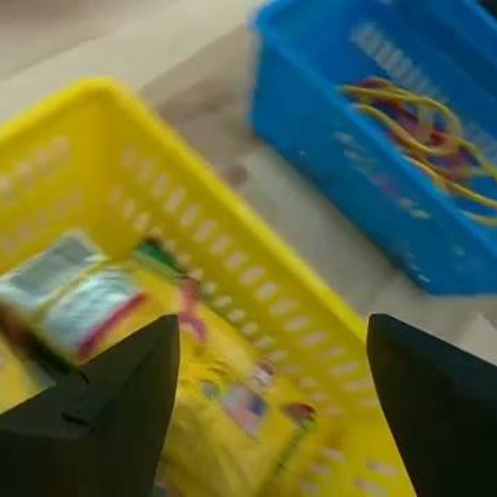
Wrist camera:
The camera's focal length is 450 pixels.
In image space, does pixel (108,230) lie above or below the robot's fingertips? above
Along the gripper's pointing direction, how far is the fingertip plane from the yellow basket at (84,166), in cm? 5.3 cm
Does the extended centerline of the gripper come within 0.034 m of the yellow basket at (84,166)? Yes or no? no
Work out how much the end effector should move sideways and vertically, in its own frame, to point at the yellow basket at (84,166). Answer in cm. left by 6.1 cm, then up by 3.2 cm
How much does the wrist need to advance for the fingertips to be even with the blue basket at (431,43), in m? 0.153 m
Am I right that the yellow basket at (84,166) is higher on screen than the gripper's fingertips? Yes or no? yes
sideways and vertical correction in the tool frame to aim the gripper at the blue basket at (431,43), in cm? right by 8.8 cm, then up by 7.9 cm
